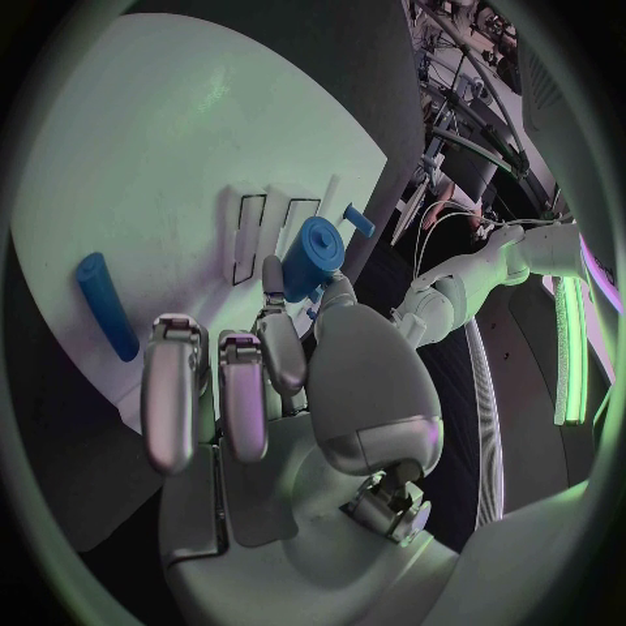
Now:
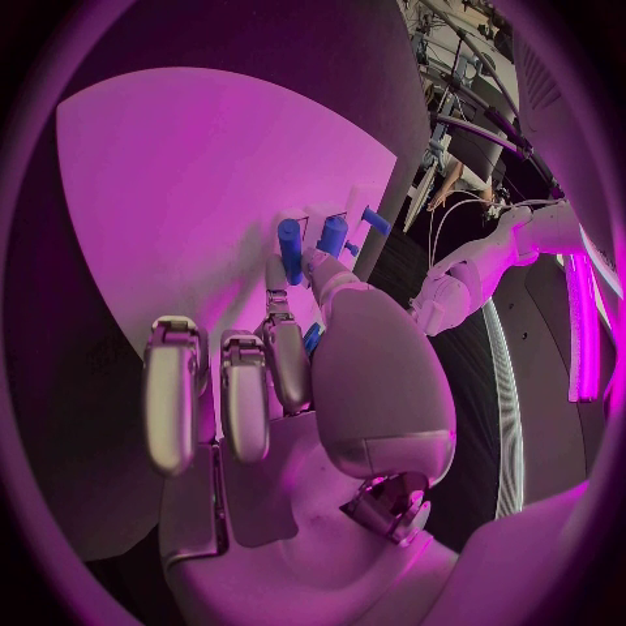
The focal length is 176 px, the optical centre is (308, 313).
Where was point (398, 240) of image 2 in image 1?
[385, 253]
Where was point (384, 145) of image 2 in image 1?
[374, 140]
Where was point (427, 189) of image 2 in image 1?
[416, 206]
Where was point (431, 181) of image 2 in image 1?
[421, 198]
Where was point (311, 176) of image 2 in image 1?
[279, 149]
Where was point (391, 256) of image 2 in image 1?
[377, 268]
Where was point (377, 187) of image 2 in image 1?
[364, 185]
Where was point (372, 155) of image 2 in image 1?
[359, 146]
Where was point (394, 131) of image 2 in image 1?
[386, 128]
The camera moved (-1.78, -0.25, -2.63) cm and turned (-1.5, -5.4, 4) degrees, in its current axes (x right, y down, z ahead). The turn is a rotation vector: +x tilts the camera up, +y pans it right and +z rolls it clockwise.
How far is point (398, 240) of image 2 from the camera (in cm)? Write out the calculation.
Match in image 1: (385, 253)
Lens distortion: too large to triangulate
Depth: about 195.7 cm
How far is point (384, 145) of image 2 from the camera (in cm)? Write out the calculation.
Match in image 1: (374, 140)
Lens distortion: too large to triangulate
Depth: about 18.8 cm
